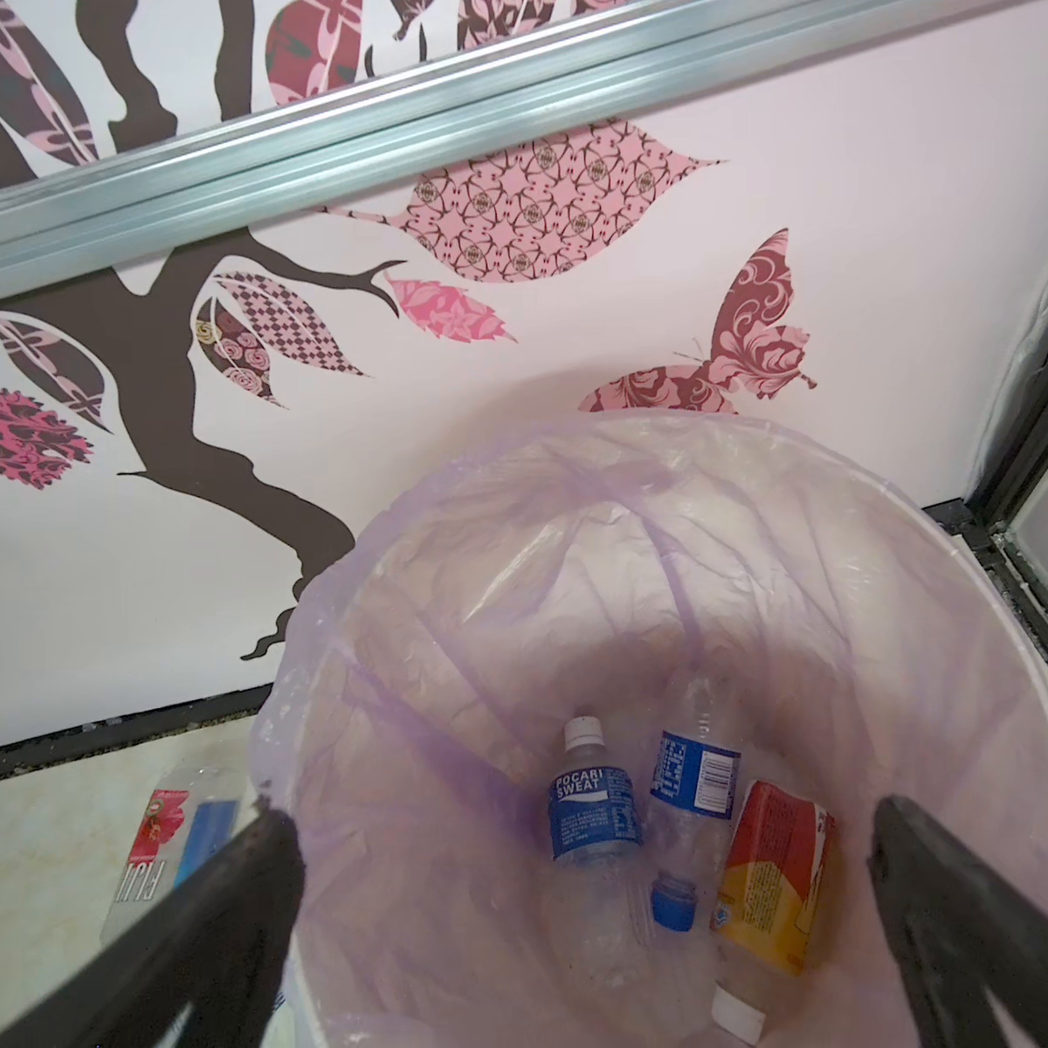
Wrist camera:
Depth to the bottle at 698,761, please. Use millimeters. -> Close to 400 mm.
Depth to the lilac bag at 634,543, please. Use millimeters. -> Close to 342 mm.
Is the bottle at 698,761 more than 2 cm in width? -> Yes.
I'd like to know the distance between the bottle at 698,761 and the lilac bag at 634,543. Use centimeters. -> Straight line: 16.2 cm.
